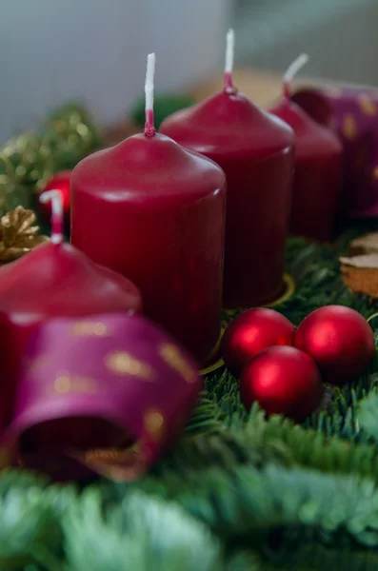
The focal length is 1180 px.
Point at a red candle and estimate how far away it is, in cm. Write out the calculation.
Pixel: (157, 228)
Opposite edges: (149, 57), (208, 357)
Size in the image = √((208 - 149)² + (357 - 57)²) = 306 px
Real size ≈ 9.8 cm
Distance = focal length × real size / size in the image = 1180 × 9.8 / 306 = 37.8 cm
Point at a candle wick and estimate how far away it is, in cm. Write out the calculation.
Pixel: (149, 95)
Opposite edges: (149, 136), (150, 53)
Size in the image = √((150 - 149)² + (136 - 53)²) = 83 px
Real size ≈ 2.6 cm
Distance = focal length × real size / size in the image = 1180 × 2.6 / 83 = 37.0 cm
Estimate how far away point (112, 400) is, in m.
0.309
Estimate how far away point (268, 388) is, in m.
0.360
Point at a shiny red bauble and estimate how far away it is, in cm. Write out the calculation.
Pixel: (337, 343)
Opposite edges: (310, 313), (363, 372)
Size in the image = √((363 - 310)² + (372 - 313)²) = 79 px
Real size ≈ 2.6 cm
Distance = focal length × real size / size in the image = 1180 × 2.6 / 79 = 38.8 cm
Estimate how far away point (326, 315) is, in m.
0.387
